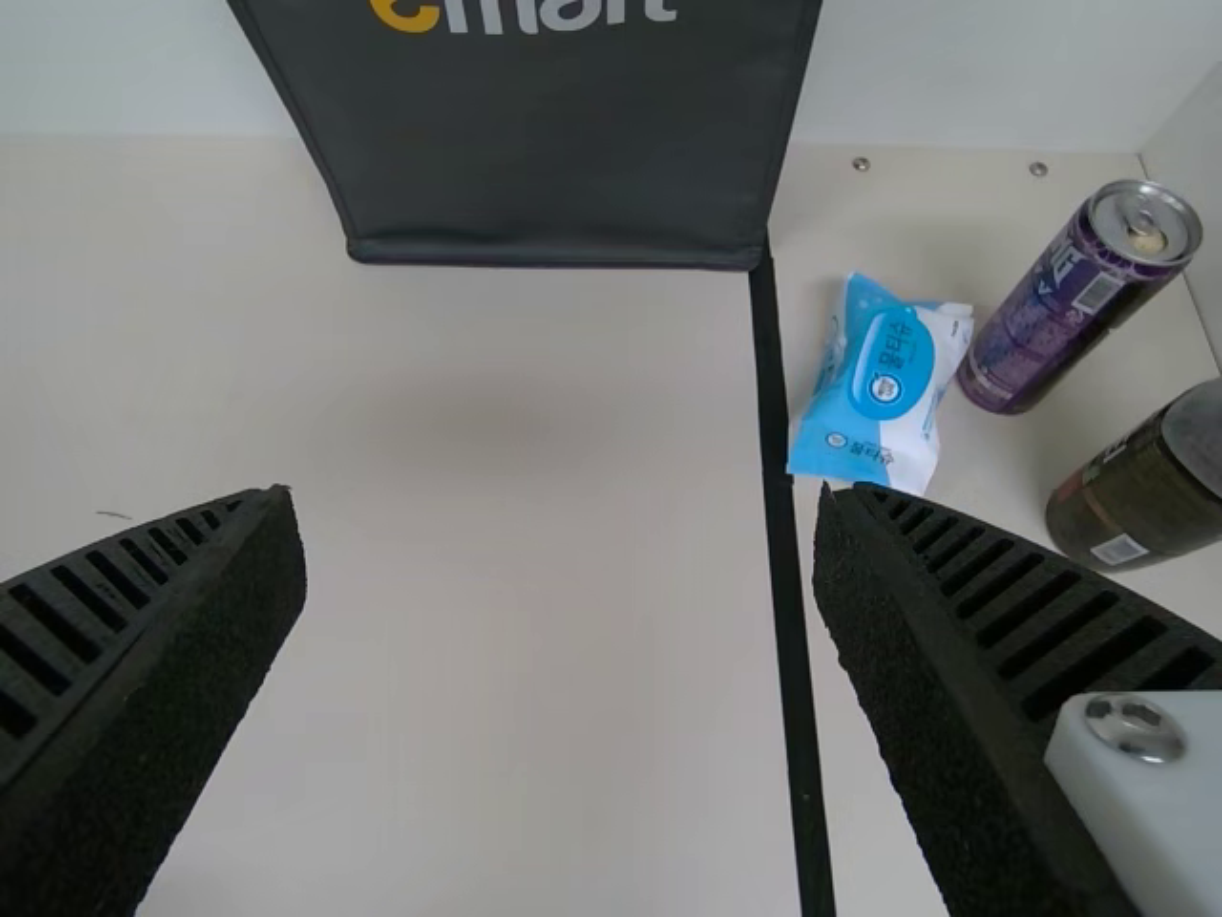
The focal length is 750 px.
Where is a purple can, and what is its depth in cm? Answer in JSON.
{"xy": [1131, 239], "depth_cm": 37.4}
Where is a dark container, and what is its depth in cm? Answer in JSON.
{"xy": [1142, 505], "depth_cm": 38.5}
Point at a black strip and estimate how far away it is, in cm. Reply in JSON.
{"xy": [812, 849], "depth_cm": 38.9}
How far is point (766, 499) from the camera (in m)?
0.473
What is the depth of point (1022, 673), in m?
0.074
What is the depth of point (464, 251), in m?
0.537
